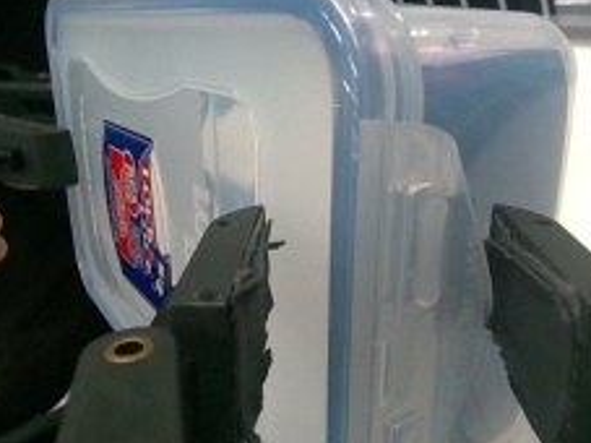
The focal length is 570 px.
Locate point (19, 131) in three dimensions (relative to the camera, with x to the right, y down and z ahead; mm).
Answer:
(-106, -35, 224)

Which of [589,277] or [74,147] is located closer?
[589,277]

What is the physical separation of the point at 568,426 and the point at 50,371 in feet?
4.635

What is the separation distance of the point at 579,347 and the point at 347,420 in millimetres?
41

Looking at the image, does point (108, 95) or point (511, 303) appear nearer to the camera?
point (511, 303)

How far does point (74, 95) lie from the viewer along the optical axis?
9.43 inches

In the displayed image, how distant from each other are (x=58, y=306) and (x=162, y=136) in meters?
1.264

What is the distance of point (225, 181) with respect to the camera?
0.475 feet

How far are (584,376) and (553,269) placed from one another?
0.050 feet

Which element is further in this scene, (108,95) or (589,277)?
(108,95)

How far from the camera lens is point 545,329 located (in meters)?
0.077

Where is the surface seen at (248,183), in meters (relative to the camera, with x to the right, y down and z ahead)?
(-0.010, -0.009, 0.128)

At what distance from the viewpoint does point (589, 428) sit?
71 mm

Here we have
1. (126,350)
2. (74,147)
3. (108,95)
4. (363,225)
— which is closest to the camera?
(126,350)

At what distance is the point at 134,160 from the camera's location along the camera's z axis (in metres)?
0.203

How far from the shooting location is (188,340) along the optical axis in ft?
0.232

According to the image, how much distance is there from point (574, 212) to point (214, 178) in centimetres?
38.4

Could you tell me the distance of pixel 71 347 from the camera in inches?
53.13

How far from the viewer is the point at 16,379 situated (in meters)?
1.264

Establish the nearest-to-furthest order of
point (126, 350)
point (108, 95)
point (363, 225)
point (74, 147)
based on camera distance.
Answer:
1. point (126, 350)
2. point (363, 225)
3. point (108, 95)
4. point (74, 147)

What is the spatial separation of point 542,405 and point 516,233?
2.7 centimetres

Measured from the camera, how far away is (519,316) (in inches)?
3.38

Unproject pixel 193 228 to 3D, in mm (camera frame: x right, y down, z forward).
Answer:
(-31, 2, 174)
